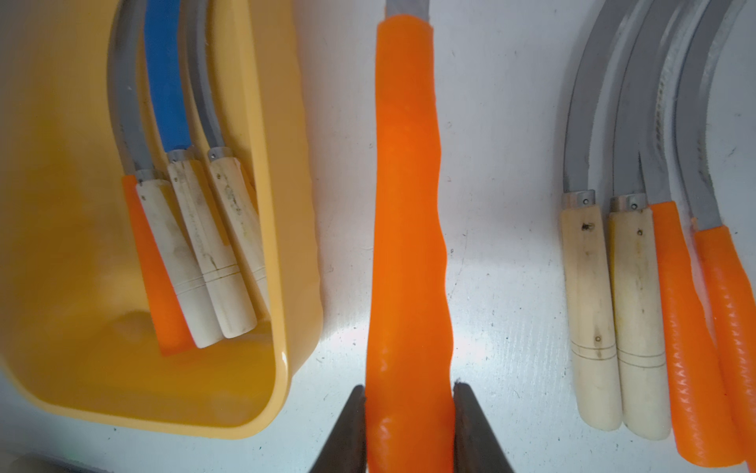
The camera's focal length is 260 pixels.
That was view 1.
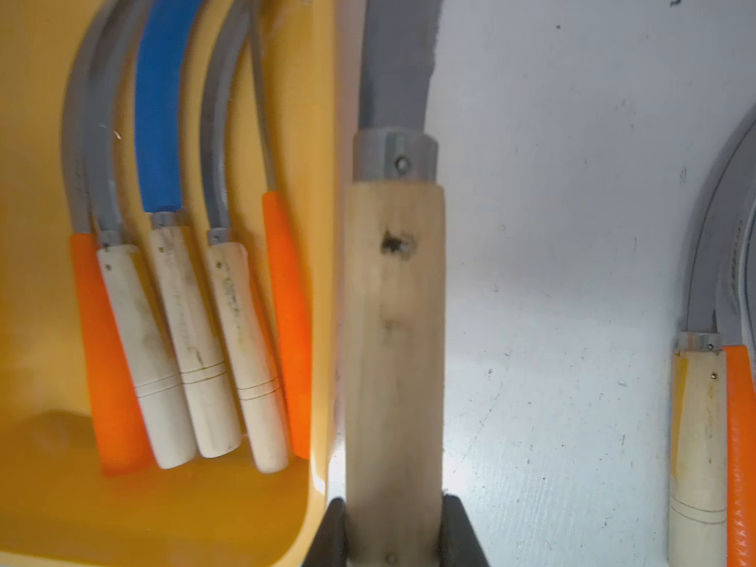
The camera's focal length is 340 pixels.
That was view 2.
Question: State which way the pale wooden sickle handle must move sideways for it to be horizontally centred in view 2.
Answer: Right

